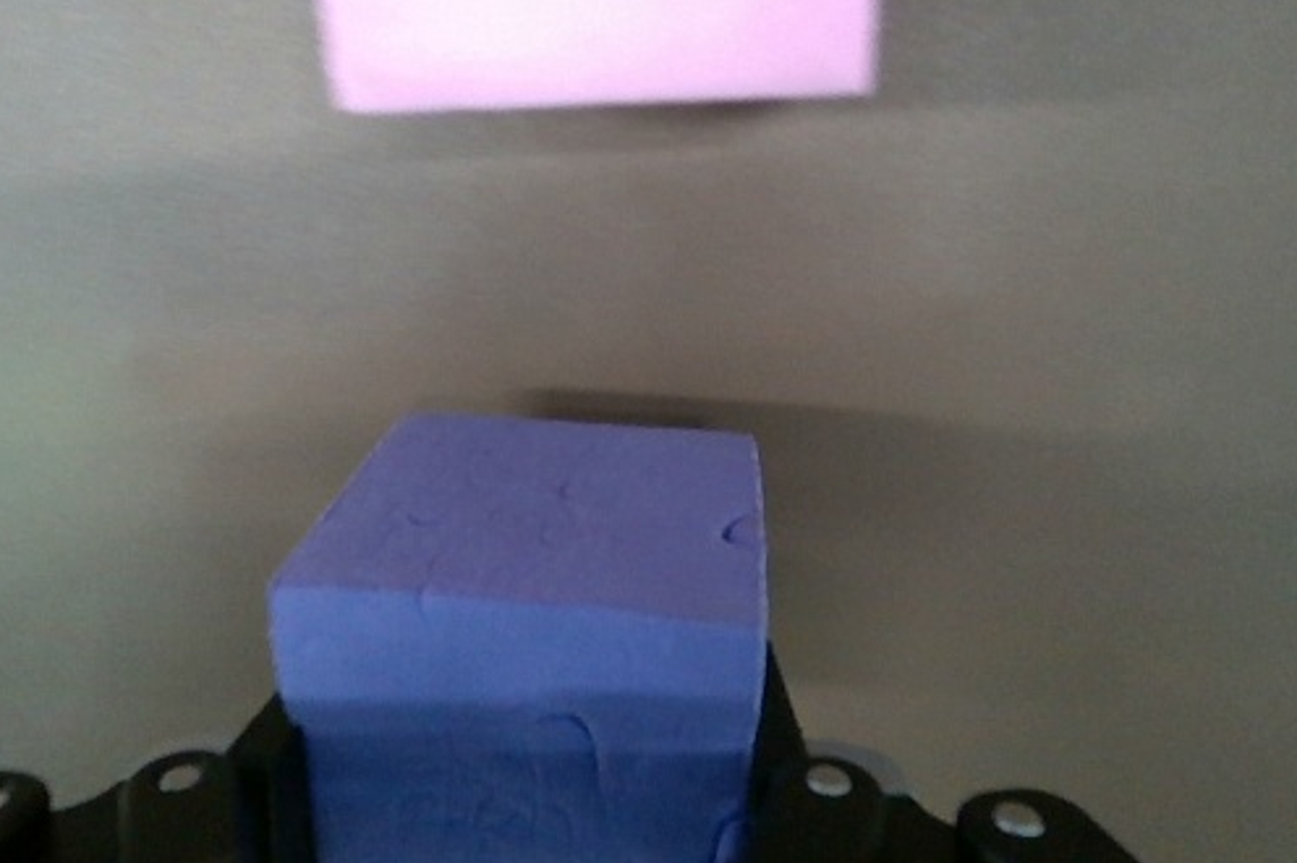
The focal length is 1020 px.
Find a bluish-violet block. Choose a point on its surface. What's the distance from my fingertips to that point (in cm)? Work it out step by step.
Where the fingertips would meet: at (543, 713), depth ≈ 16.4 cm
Bluish-violet block: at (521, 618), depth ≈ 11.3 cm
Ahead = object depth - fingertip depth = 11.3 - 16.4 = -5.1 cm
Right of the fingertips ≈ 0.1 cm
Down from the fingertips ≈ -3.0 cm
Total distance = sqrt(ahead^2 + right^2 + down^2) = sqrt((-5.1)^2 + 0.1^2 + (-3.0)^2) = 5.9 cm
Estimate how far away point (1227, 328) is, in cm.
17.3
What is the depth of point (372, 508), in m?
0.134
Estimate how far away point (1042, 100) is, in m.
0.163
